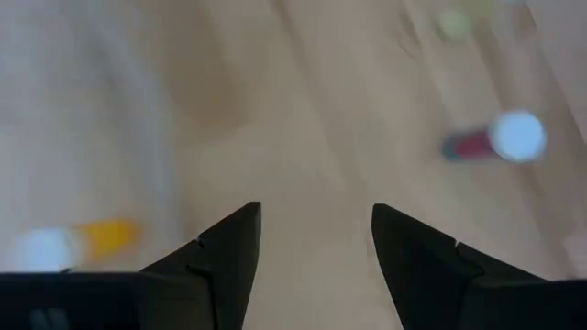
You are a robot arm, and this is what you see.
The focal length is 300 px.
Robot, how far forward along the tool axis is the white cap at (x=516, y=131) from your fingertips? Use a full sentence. The along-axis distance from the fingertips to the white cap at (x=516, y=131) works out to 5.8 centimetres.
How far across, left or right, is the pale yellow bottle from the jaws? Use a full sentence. Measured left/right from the fingertips, the pale yellow bottle sits 12.2 centimetres left.
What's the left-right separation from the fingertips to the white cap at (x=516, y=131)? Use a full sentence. The lateral move that lines the hand up with the white cap at (x=516, y=131) is 10.8 centimetres right.
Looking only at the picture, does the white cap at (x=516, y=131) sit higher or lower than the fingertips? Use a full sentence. The white cap at (x=516, y=131) is higher in the picture.
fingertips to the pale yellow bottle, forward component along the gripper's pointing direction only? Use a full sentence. Along where the gripper points, the separation between its tips and the pale yellow bottle is 1.9 centimetres.
